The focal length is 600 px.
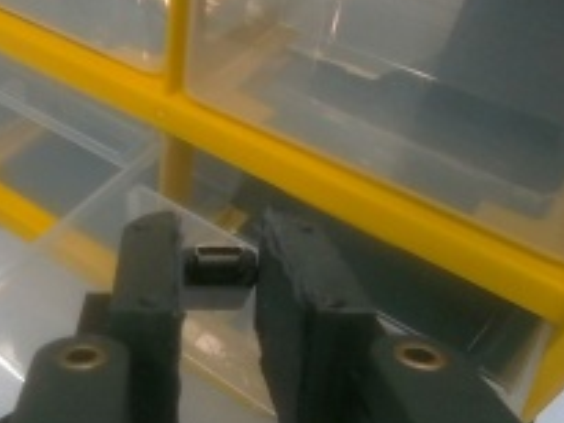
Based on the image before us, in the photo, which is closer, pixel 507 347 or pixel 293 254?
pixel 293 254

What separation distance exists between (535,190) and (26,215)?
0.675ft

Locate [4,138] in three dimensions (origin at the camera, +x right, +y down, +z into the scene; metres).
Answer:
(-0.123, -0.033, 0.248)

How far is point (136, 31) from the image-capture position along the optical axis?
180 mm

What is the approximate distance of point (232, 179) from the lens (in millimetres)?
189

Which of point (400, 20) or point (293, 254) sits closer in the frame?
point (293, 254)

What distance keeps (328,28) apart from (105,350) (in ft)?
0.36

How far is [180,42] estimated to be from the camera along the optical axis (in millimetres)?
169

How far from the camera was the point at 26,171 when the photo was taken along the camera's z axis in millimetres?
254

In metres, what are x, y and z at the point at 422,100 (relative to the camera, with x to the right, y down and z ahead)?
(0.032, -0.026, 0.150)

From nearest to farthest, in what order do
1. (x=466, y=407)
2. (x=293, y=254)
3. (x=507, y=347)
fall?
(x=466, y=407) < (x=293, y=254) < (x=507, y=347)

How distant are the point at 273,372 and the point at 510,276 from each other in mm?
86

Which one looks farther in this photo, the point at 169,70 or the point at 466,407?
the point at 169,70

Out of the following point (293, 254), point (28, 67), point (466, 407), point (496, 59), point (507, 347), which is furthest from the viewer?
point (28, 67)

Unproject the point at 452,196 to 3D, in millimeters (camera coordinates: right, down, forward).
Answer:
(41, -4, 158)

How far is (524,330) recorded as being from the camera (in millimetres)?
162

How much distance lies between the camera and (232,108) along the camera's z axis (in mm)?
173

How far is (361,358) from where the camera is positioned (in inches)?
3.03

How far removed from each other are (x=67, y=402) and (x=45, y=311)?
0.10 m

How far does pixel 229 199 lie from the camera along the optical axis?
19.4 centimetres

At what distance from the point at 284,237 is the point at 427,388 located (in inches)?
1.33

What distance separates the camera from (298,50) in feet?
0.52

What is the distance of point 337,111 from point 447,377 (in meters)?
0.10
